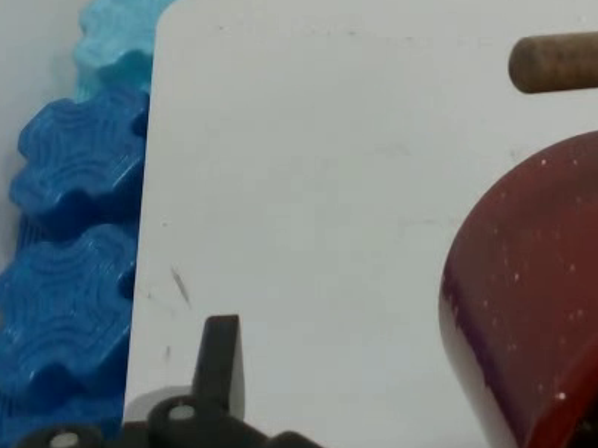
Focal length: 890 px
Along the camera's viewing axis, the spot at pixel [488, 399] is 7.1 inches out.
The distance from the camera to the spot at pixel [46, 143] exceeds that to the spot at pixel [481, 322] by 20.4 inches.
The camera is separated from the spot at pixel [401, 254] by 20.0 inches.
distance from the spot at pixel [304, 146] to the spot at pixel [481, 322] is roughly 15.7 inches
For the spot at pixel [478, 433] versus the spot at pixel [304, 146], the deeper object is the spot at pixel [304, 146].
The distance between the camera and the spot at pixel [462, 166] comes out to 20.8 inches.
